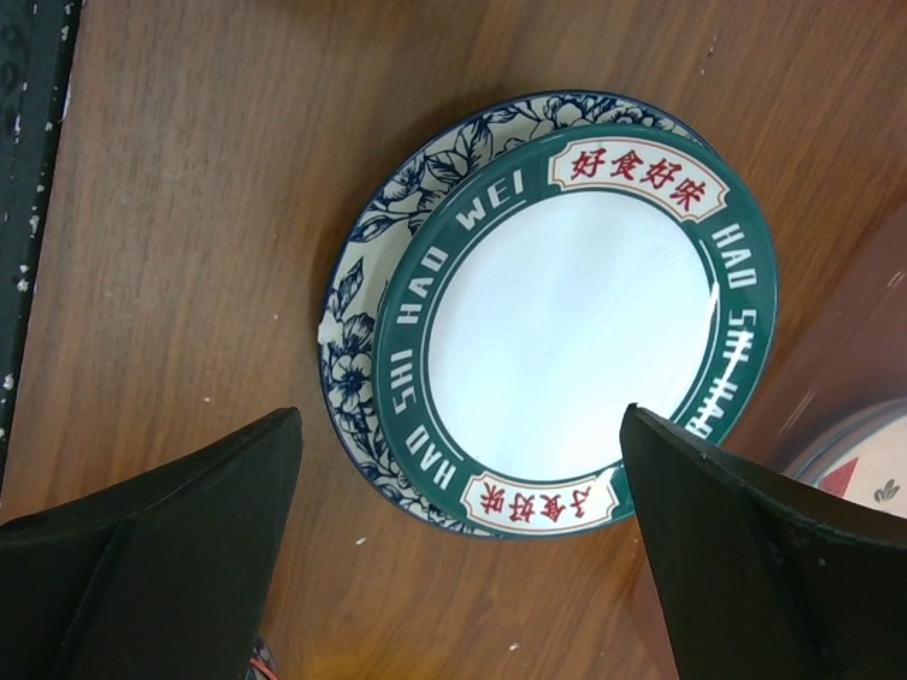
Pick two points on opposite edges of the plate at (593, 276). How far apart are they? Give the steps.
Physical size ≈ 19.4 cm
Edge pixels: (403, 466), (745, 185)
Size in the image = √((745 − 403)² + (466 − 185)²) = 443 px
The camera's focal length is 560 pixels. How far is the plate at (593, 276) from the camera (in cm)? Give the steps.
Depth = focal length × physical size ÷ size in the image = 560 × 19.4 ÷ 443 = 24.5 cm
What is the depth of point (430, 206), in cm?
22.3
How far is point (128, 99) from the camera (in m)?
0.199
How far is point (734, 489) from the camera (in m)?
0.087
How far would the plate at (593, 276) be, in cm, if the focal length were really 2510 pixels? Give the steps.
Depth = focal length × physical size ÷ size in the image = 2510 × 19.4 ÷ 443 = 109.9 cm
